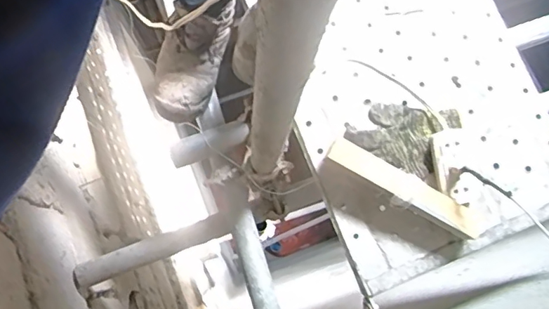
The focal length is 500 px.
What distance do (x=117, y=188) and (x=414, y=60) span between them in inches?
40.99

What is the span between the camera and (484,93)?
34.18 inches

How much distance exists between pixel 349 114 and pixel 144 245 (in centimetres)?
45.8

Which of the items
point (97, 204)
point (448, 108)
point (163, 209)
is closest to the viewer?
point (448, 108)

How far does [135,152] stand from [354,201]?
1156mm

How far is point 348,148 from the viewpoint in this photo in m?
0.77

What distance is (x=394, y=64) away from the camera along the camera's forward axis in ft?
2.82

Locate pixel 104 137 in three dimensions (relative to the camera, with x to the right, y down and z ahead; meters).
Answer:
(-0.549, -0.053, 1.614)

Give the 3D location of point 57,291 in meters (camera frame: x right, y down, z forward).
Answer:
(-0.367, 0.231, 0.847)

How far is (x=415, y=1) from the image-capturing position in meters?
0.88

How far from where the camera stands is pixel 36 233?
85.5 cm

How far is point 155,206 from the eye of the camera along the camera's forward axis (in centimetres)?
179.5

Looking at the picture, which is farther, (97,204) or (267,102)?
(97,204)

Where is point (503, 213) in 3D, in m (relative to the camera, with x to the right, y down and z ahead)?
(0.371, 0.096, 0.813)

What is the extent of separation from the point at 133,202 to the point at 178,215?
180mm

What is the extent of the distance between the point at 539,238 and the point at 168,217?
1190 millimetres

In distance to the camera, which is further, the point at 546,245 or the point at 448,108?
the point at 546,245

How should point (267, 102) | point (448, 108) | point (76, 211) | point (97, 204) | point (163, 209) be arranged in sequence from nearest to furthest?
1. point (267, 102)
2. point (448, 108)
3. point (76, 211)
4. point (97, 204)
5. point (163, 209)

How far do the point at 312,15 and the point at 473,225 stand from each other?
0.59 metres

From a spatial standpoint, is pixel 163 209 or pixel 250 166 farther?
pixel 163 209

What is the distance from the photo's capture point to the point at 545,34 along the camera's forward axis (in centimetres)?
96.2

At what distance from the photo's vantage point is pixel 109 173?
154.0 cm

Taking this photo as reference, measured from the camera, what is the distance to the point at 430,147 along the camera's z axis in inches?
32.06
